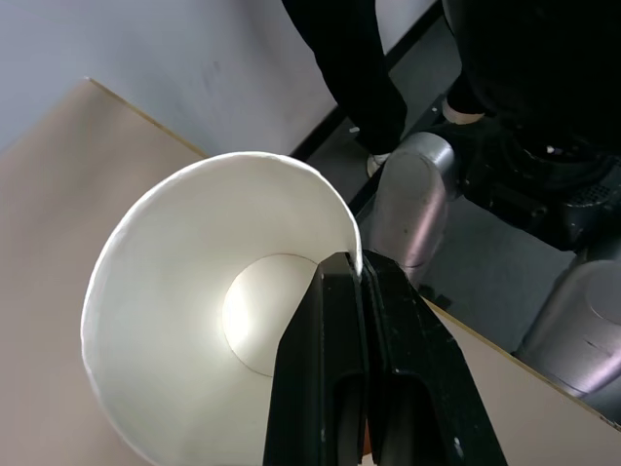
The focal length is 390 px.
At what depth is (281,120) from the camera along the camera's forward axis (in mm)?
1001

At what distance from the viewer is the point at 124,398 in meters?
0.088

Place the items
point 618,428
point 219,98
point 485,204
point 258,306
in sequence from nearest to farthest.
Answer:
point 258,306 → point 618,428 → point 485,204 → point 219,98

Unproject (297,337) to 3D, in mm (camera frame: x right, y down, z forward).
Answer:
(-2, 18, 66)

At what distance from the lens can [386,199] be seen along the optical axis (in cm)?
45.7

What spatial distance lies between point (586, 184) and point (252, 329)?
0.362 m

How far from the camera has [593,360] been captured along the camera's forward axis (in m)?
0.383

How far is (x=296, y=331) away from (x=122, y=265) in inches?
2.13

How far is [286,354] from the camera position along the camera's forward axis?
65 mm

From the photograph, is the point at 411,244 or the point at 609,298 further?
the point at 411,244

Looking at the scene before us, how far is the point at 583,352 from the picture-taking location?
38.0 cm

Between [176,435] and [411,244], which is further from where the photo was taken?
[411,244]

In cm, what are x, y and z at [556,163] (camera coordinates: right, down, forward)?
(22.4, -6.4, 34.7)

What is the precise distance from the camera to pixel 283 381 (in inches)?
2.39

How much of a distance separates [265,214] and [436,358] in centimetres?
7.5

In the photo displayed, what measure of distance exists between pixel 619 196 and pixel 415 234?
0.194 m

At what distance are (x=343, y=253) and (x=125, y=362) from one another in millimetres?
61

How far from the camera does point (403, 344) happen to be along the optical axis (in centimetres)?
6.2

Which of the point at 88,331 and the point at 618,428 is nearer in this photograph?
the point at 88,331

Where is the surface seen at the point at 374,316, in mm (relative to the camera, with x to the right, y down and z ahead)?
(11, 15, 68)

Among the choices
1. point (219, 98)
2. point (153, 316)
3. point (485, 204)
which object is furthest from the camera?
point (219, 98)

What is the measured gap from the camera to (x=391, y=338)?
0.063 metres

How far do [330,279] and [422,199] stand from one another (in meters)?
0.365
